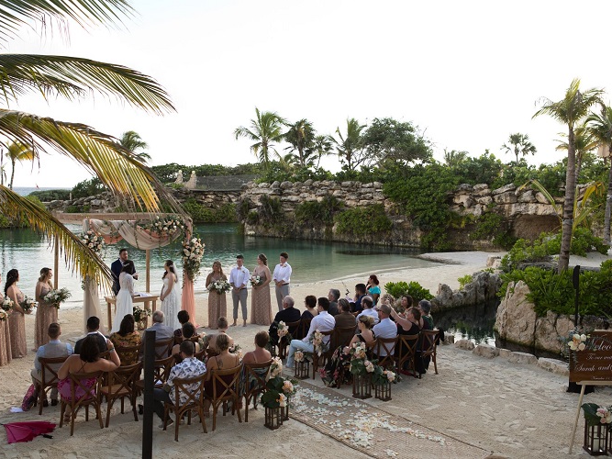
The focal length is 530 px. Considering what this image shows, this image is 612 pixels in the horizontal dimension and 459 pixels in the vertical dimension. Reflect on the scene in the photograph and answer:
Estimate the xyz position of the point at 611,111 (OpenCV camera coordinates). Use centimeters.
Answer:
(1071, -413, 1875)

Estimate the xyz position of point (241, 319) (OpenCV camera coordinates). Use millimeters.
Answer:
(-1532, 2155, 12694)

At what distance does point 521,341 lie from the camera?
38.2 feet

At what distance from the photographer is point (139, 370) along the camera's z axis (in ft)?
21.3

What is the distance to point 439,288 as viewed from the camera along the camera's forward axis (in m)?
15.2

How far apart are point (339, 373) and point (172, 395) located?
2605mm

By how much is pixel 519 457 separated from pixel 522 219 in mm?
30205

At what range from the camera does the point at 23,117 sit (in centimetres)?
429

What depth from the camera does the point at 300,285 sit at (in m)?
17.7

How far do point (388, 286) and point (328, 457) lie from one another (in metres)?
8.37

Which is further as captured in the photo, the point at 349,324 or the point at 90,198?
the point at 90,198

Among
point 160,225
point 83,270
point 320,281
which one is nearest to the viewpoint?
point 83,270

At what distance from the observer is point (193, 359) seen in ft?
20.3

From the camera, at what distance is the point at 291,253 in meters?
31.6

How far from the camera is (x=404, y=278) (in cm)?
1940

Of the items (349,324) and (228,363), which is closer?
(228,363)

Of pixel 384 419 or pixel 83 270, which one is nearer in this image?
pixel 83 270

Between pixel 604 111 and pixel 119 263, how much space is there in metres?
16.6

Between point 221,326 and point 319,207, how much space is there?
110 feet

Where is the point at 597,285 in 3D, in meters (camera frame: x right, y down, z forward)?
(5.95, 1.13, 10.90)

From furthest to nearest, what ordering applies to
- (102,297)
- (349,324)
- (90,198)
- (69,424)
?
(90,198), (102,297), (349,324), (69,424)

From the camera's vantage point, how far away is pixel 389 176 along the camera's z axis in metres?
38.9

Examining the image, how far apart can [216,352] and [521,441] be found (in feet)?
11.9
